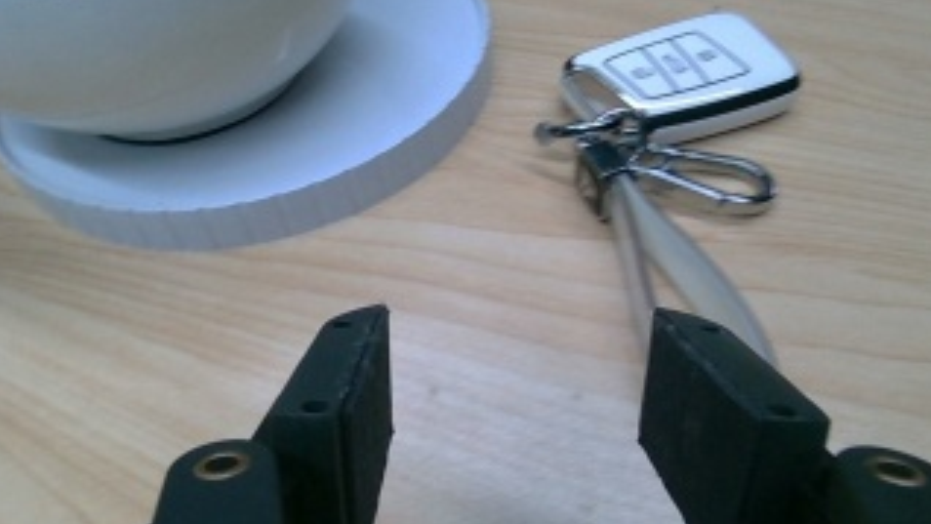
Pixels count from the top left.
Question: Give me the longest visible dimension of the white car key fob. Reply in plain English.
Answer: Tip to tip, the white car key fob measures about 6.6 cm.

